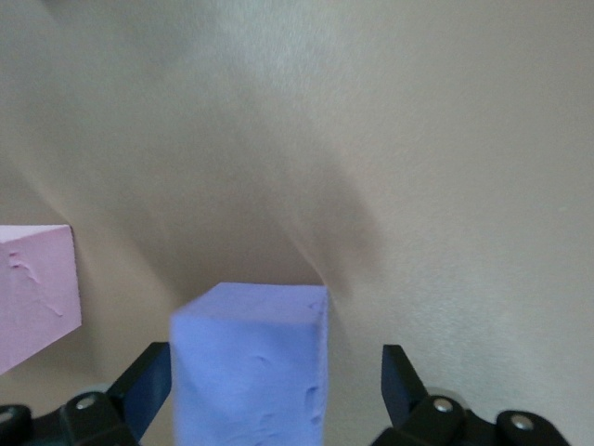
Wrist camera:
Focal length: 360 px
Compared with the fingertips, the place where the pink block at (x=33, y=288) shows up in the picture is higher.
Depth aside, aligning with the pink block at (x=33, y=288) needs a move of 0.12 m left and 0.03 m up.
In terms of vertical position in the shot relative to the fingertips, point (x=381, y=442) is further down.
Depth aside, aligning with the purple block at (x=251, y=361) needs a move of 0.01 m left and 0.01 m up.
